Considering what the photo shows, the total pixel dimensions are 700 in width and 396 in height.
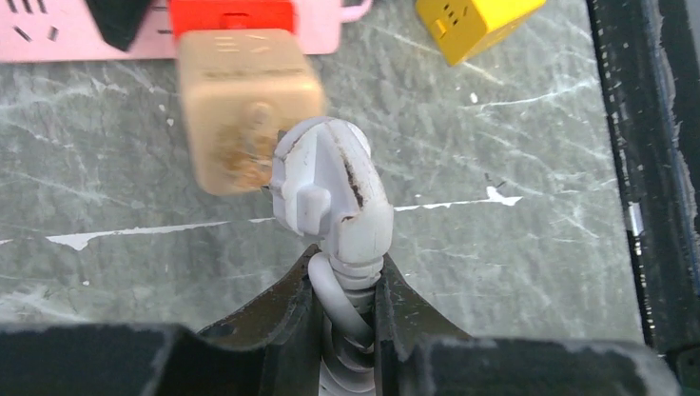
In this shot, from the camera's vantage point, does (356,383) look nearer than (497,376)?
No

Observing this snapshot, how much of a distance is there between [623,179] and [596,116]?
2.41 inches

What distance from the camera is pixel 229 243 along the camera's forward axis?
0.888 feet

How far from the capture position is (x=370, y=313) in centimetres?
11.0

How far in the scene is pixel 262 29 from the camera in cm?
19.7

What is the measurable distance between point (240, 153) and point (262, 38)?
54 mm

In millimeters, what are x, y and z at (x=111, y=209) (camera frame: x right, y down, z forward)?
(-146, 7, 258)

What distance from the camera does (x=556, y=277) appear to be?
0.32 meters

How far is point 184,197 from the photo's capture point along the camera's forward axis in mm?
269

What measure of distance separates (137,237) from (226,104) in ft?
0.46

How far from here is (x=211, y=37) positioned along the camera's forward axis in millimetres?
186

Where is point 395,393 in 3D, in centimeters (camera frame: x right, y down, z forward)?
(0.6, 2.4, 5.0)

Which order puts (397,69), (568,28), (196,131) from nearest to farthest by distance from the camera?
(196,131) < (397,69) < (568,28)

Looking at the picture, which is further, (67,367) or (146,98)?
(146,98)

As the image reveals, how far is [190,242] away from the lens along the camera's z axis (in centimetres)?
26.5

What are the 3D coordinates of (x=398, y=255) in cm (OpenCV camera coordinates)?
(3.5, 4.2, 29.6)

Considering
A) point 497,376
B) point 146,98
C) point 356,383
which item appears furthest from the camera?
point 146,98

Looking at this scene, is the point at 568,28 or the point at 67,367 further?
the point at 568,28

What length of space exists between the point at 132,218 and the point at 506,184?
0.27 m

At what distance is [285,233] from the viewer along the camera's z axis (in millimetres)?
280

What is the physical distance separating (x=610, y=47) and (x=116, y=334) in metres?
0.46

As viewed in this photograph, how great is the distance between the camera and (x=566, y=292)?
1.064ft

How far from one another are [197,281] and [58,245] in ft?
0.27
